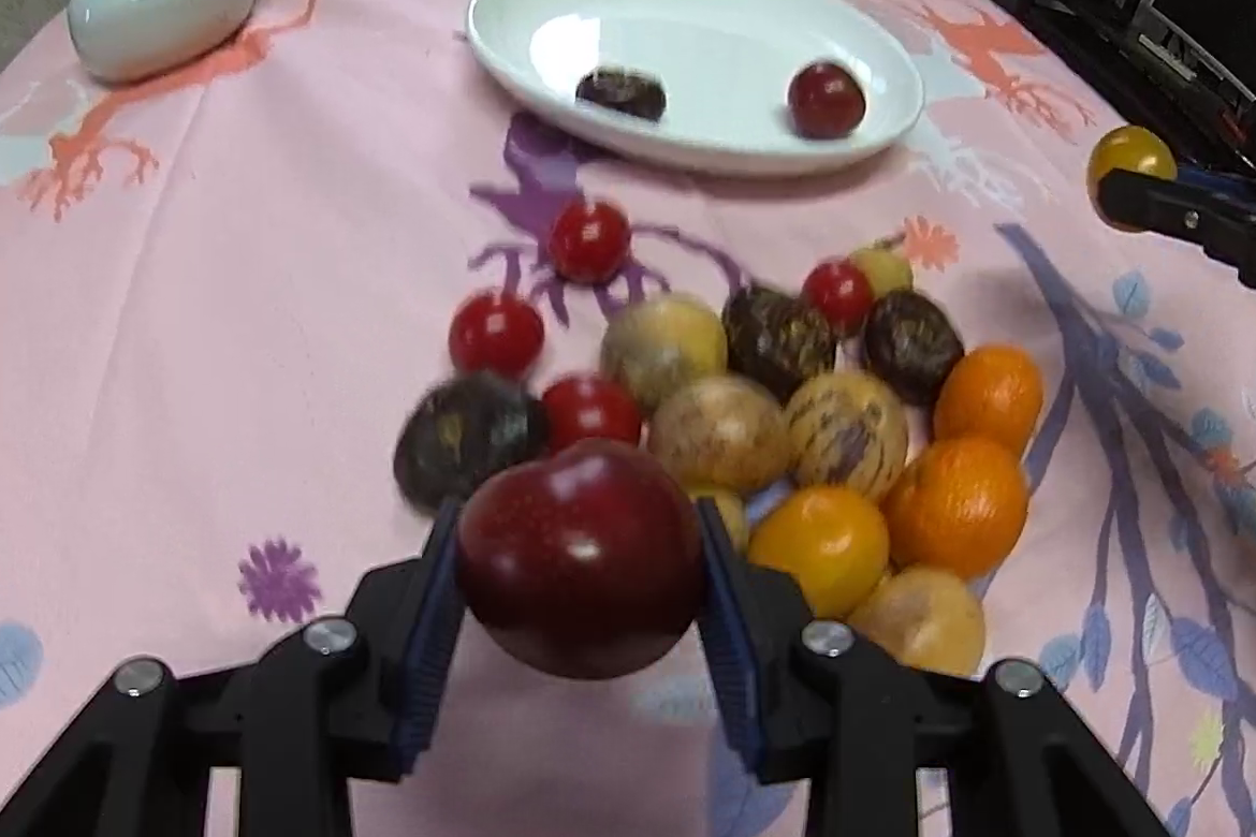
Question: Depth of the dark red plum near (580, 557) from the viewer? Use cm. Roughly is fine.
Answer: About 9 cm.

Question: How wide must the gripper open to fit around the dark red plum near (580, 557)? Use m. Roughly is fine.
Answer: 0.04 m, roughly.

